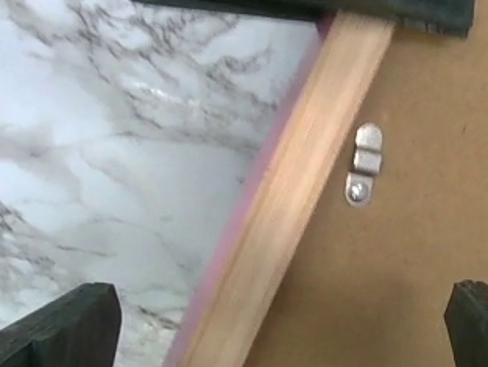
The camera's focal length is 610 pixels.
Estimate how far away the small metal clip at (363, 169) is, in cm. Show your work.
True span ≈ 2.3 cm
Edge pixels: (357, 204), (373, 125)
Span in pixels = √((373 - 357)² + (204 - 125)²) = 81 px
Depth = focal length × true span / span in pixels = 610 × 2.3 / 81 = 17.3 cm
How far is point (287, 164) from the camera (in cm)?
15.1
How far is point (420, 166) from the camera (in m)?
0.180
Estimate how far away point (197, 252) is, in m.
0.315
